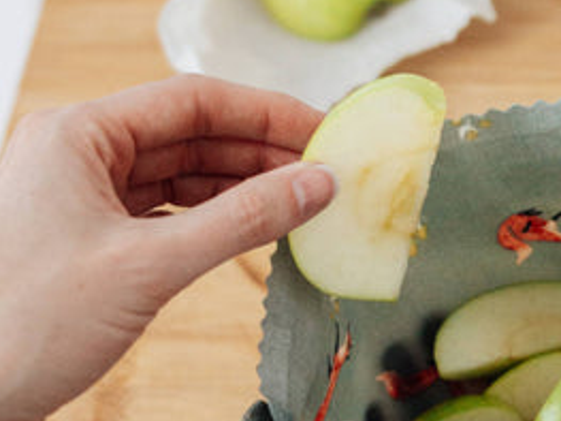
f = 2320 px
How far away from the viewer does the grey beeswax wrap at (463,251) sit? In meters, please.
0.741 meters, roughly.
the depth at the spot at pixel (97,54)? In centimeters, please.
That's 92.0 centimeters.
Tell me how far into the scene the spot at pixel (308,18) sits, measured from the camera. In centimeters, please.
Roughly 89.7 centimeters.
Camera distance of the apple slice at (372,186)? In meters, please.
The camera is 0.713 meters from the apple slice at (372,186).
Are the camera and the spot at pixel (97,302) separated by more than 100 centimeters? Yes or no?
no
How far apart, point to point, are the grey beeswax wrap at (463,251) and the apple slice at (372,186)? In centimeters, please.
That's roughly 4.4 centimeters.
